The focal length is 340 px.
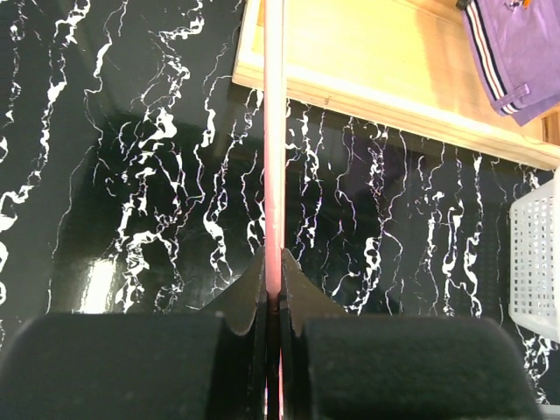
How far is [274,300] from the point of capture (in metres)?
0.10

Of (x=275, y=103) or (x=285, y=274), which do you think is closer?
(x=275, y=103)

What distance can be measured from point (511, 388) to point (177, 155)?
0.42 metres

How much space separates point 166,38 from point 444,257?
1.610 feet

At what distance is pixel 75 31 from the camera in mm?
405

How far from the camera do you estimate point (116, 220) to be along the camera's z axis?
0.38 meters

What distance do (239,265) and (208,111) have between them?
7.86 inches

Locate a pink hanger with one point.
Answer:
[274,131]

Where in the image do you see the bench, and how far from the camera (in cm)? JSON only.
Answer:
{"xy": [131, 175], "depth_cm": 39.6}

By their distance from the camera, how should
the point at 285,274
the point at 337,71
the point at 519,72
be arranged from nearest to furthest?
the point at 285,274, the point at 519,72, the point at 337,71

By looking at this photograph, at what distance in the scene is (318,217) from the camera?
456mm

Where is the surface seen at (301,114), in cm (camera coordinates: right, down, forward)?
(2.8, -13.8, 47.4)

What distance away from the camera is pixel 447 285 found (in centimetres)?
49.7

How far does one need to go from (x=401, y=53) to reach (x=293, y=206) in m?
0.32

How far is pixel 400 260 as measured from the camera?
18.94 inches

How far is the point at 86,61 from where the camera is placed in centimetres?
40.3

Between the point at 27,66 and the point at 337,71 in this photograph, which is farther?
the point at 337,71

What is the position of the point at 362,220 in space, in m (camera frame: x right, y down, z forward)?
(0.113, 0.010, 0.475)

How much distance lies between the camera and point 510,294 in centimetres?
52.2
